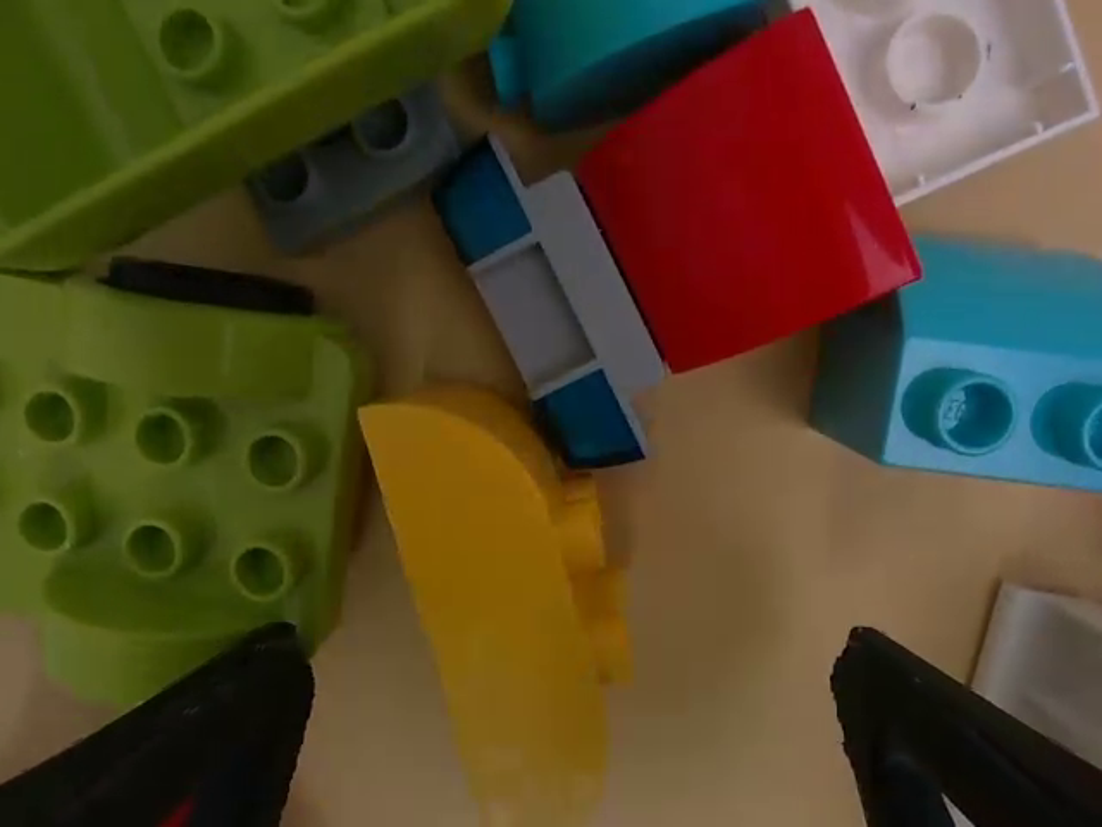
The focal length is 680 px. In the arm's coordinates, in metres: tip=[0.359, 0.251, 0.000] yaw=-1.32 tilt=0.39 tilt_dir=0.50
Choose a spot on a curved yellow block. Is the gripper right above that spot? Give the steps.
Curved yellow block: at (491, 593)
Going straight down, the gripper lands at: (569, 664)
Gap right in the picture ≈ -0.008 m
Gap up in the picture ≈ 0.014 m
Picture right, in the arm's axes = (cos(yaw), sin(yaw)) = (cos(-1.32), sin(-1.32)) = (0.248, -0.969)
Picture up, in the arm's axes = (-sin(yaw), cos(yaw)) = (0.969, 0.248)
Move = gap right * picture right + gap up * picture up = -0.008 * (0.248, -0.969) + 0.014 * (0.969, 0.248) = (0.012, 0.011) m
New position = tip + move = (0.359, 0.251) + (0.012, 0.011) = (0.371, 0.262) m
Distance to move = sqrt(0.012^2 + 0.011^2) = 0.016 m
Lined up (within 0.02 m)? 0.016 < 0.02, so yes
